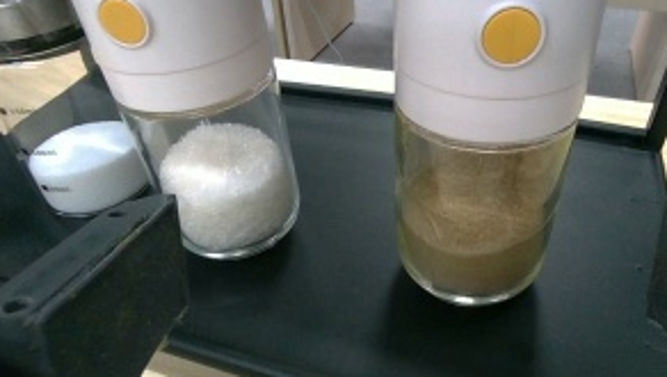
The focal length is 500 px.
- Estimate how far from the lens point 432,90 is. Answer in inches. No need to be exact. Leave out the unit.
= 5
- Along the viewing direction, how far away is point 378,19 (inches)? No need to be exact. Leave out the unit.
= 86
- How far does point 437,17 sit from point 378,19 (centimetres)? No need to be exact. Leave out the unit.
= 218
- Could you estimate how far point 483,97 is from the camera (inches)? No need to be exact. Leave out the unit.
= 5
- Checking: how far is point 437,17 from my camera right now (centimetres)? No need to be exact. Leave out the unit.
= 12
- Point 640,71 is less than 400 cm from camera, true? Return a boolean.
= true
